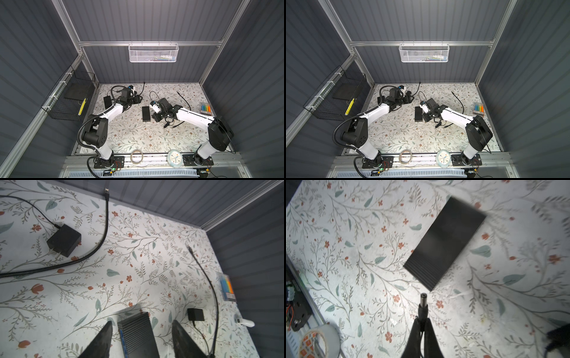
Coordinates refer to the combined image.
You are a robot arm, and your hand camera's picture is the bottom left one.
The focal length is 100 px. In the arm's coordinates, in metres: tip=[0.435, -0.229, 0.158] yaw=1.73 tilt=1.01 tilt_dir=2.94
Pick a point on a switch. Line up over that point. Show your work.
Switch: pixel (135, 331)
Spot straight below the gripper: (107, 323)
Offset right in the picture ~ 0.052 m
Offset up in the picture ~ -0.012 m
Picture right, in the arm's axes = (cos(yaw), sin(yaw)) = (cos(1.73), sin(1.73)) = (-0.159, 0.987)
Picture up, in the arm's axes = (-sin(yaw), cos(yaw)) = (-0.987, -0.159)
Move = offset right * picture right + offset up * picture up = 0.052 * (-0.159, 0.987) + (-0.012) * (-0.987, -0.159) = (0.004, 0.053) m
Target = tip + move = (0.435, -0.229) + (0.004, 0.053) = (0.439, -0.176) m
Distance to move = sqrt(0.004**2 + 0.053**2) = 0.053 m
Lined up to begin with (within 0.02 m)? 0.053 >= 0.02, so no
